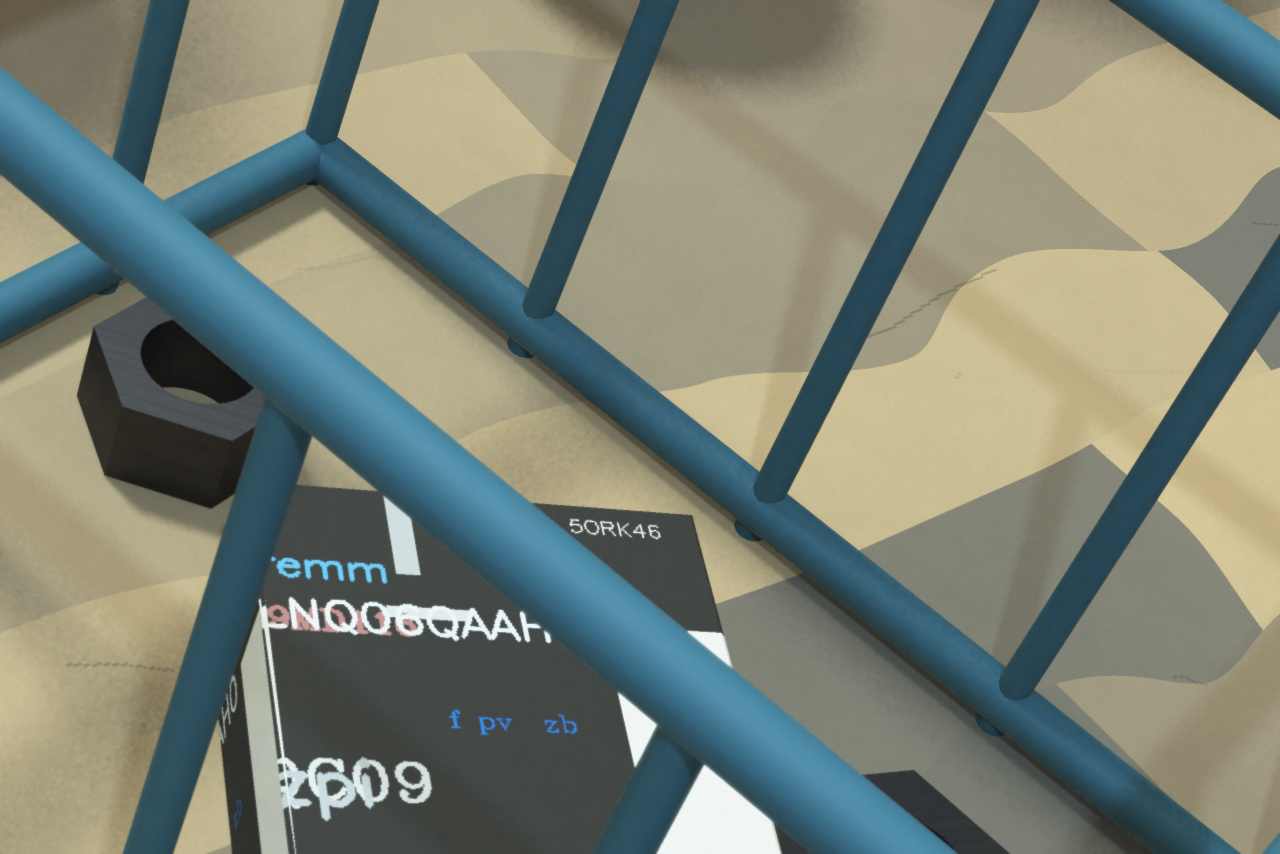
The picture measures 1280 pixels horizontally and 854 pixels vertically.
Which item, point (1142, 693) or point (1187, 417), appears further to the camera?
point (1142, 693)

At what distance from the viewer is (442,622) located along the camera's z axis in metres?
0.414

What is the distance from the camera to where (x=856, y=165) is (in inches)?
23.00

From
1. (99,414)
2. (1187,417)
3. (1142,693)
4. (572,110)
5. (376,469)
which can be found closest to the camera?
(376,469)

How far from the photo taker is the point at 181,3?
0.442 metres

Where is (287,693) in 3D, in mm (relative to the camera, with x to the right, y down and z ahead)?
(-51, 39, 395)

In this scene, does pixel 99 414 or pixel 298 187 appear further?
pixel 298 187

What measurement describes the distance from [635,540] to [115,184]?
162 mm

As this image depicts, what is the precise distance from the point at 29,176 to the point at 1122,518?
20.8 centimetres

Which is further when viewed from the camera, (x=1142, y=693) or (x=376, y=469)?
(x=1142, y=693)

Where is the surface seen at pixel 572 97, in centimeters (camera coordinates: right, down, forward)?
(-1.4, -6.9, 56.9)

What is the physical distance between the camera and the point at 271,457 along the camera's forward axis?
293 millimetres

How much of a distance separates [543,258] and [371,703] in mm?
120

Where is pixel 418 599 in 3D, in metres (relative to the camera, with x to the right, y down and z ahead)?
(-0.034, 0.026, 0.415)

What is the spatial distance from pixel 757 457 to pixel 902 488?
0.029m

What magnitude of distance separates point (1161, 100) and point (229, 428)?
0.282 meters

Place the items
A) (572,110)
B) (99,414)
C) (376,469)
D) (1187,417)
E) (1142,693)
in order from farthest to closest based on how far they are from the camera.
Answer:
(572,110) → (1142,693) → (99,414) → (1187,417) → (376,469)

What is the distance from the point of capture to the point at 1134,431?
55.0 cm

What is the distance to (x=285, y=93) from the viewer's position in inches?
21.28

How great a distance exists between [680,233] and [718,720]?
0.289 m

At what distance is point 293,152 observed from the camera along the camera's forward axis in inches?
20.14

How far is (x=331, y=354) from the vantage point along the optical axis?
0.285m

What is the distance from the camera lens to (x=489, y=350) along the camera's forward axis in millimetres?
506
